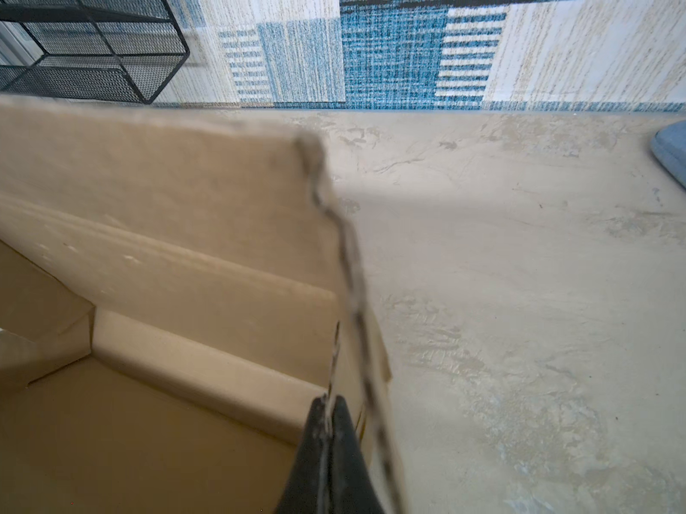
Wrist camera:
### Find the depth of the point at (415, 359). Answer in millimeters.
252 mm.

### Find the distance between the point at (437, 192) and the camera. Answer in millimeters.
Estimated at 348 mm.

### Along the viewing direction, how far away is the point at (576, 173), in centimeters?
Looks like 34.5 cm.

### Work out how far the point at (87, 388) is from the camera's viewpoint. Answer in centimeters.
Around 22.5 cm.

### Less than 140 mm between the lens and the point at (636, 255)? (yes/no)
No

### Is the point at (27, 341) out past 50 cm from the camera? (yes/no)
No

